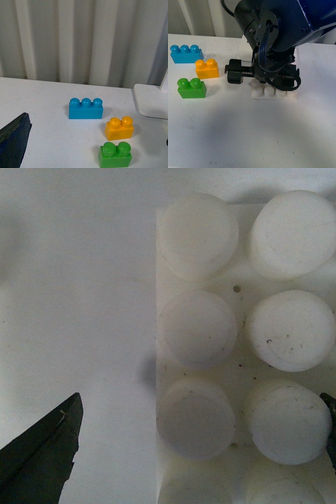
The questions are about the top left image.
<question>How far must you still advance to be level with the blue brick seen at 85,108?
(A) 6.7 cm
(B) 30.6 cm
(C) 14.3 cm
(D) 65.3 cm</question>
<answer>B</answer>
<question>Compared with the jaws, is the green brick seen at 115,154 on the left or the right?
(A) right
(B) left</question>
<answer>A</answer>
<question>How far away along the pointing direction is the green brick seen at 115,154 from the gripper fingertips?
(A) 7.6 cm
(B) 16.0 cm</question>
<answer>B</answer>
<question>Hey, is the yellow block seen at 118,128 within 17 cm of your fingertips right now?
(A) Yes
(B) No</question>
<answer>B</answer>
